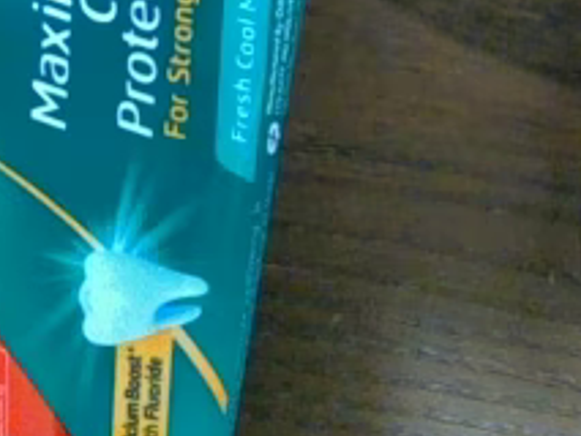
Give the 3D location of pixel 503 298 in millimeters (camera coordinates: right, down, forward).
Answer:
(20, 8, 95)

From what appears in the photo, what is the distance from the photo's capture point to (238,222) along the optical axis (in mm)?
71

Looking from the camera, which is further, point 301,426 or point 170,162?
point 301,426

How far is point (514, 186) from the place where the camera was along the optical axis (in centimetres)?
9.3

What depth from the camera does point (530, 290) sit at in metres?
0.095

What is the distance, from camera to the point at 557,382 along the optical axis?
0.098m

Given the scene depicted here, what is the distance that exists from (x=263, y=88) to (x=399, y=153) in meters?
0.024

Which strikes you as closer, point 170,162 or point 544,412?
point 170,162

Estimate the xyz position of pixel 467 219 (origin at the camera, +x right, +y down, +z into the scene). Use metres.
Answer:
(0.016, 0.000, 0.093)

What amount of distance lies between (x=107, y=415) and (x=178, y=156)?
0.021 metres

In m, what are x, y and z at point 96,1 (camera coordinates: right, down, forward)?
(-0.014, -0.016, 0.065)

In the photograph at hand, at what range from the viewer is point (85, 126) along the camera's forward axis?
0.218 ft

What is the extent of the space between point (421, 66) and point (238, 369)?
3.4cm

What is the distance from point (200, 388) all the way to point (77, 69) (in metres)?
0.027

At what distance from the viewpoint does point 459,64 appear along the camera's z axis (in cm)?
9.0

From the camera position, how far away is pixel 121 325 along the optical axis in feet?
0.226

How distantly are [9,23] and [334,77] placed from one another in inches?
1.31

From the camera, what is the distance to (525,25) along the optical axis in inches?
3.55

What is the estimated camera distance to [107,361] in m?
0.069
